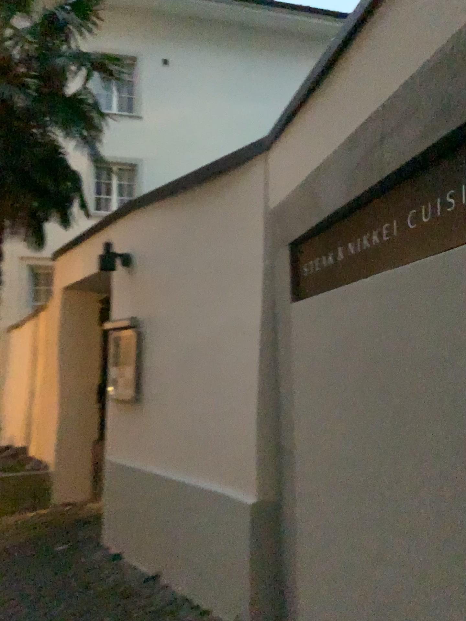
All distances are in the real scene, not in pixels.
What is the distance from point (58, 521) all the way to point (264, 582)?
255cm

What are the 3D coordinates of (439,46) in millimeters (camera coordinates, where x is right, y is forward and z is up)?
(534, 1341, 665)

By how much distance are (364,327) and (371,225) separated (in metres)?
0.36

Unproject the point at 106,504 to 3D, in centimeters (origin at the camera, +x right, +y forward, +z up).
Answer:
(-91, 377, -146)

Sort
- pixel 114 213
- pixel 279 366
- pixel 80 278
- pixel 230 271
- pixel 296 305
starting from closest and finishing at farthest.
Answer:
pixel 296 305 < pixel 279 366 < pixel 230 271 < pixel 114 213 < pixel 80 278

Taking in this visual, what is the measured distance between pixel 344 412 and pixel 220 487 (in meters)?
1.20

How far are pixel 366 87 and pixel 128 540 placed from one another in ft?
10.2

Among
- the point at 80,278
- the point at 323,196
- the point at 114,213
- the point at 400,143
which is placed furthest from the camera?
the point at 80,278

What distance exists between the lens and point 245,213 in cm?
291

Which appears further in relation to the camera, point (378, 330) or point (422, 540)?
point (378, 330)

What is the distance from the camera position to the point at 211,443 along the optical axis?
290 centimetres

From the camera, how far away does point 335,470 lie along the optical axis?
1.92 m

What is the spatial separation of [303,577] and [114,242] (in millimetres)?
2823

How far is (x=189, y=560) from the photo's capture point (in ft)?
9.51

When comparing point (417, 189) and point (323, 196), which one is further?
point (323, 196)

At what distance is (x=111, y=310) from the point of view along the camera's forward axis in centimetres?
393

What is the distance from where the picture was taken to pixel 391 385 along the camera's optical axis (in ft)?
5.09

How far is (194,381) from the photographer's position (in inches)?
122

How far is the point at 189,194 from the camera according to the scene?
3.36m

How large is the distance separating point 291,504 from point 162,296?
64.7 inches

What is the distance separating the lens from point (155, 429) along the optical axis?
337 centimetres

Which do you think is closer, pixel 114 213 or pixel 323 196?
pixel 323 196

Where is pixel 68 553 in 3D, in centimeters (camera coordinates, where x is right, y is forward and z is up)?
(-116, 367, -176)
